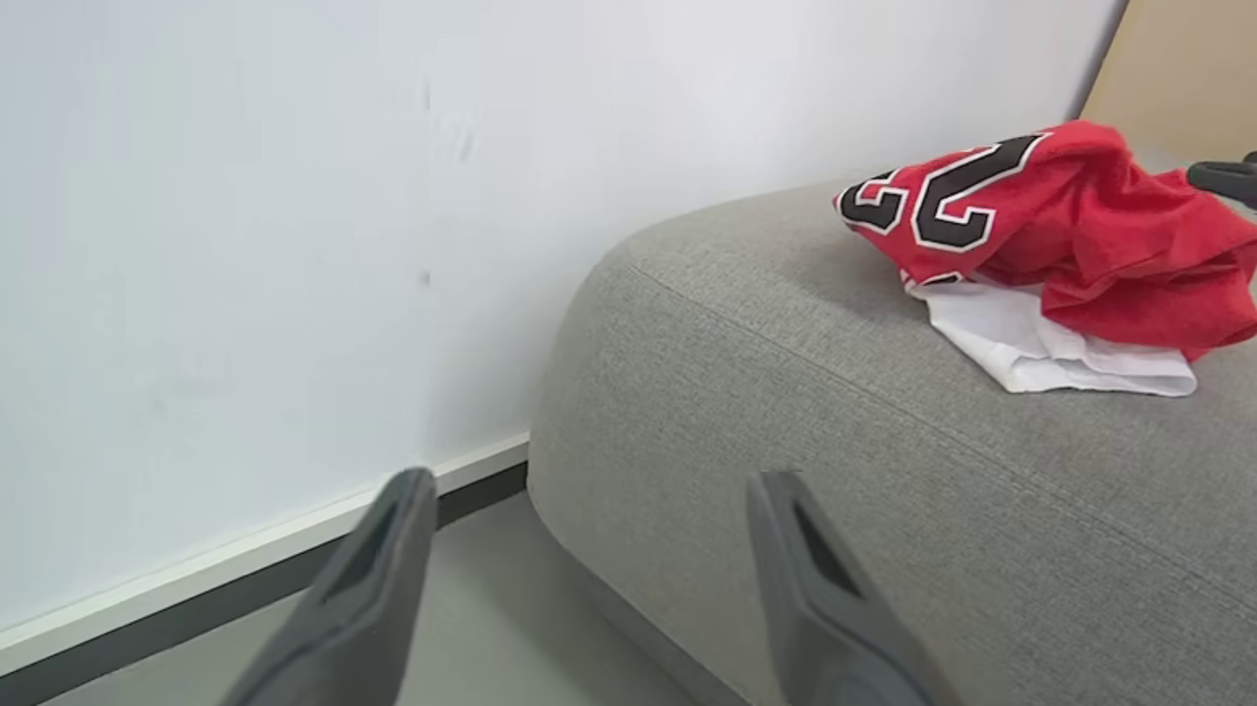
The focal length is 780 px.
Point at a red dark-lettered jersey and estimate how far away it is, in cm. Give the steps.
Position in the image: (1033, 209)
Opposite edges: (899, 170), (1250, 277)
Size in pixels = sqrt((1250 - 899)**2 + (277 - 170)**2) = 367 px
True size ~ 18.2 cm
Depth = focal length * true size / size in pixels = 780 * 18.2 / 367 = 38.7 cm
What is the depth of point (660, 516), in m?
0.49
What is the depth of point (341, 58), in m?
0.45
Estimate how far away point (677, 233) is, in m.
0.51
